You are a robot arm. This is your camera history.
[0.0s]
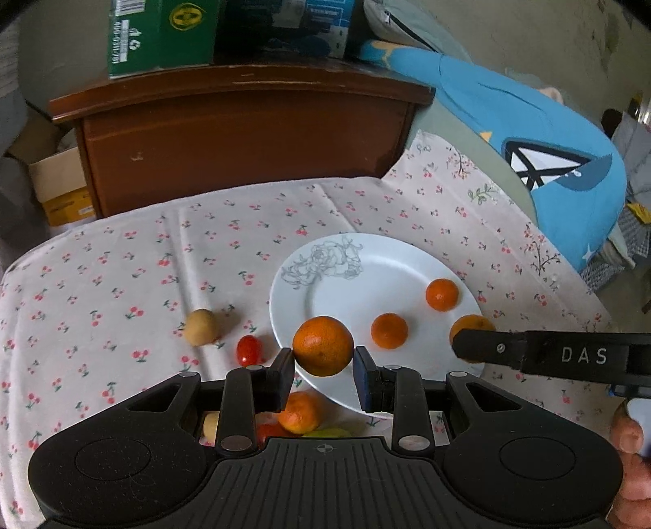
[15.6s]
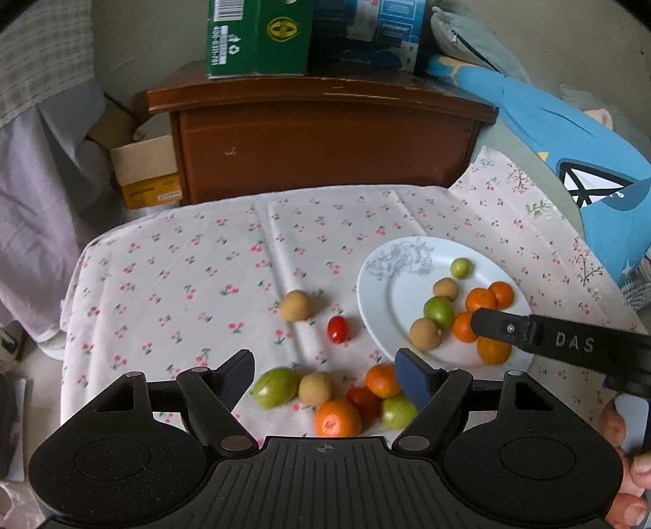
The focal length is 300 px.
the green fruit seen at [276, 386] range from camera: 0.206 metres
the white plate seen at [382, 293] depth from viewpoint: 0.292 metres
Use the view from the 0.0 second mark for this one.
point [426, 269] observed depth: 0.314 metres
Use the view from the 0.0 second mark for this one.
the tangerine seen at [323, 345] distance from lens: 0.139 metres
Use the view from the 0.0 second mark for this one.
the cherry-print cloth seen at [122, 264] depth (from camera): 0.258 metres
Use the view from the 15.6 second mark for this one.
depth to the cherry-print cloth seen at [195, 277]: 0.294 metres
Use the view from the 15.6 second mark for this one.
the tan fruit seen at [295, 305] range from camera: 0.259 metres
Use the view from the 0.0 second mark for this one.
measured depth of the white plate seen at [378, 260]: 0.316 metres
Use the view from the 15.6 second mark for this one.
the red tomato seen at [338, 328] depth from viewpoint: 0.255 metres
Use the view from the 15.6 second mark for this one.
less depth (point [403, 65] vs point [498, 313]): point [498, 313]
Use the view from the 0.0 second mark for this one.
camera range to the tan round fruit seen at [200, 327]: 0.210 metres
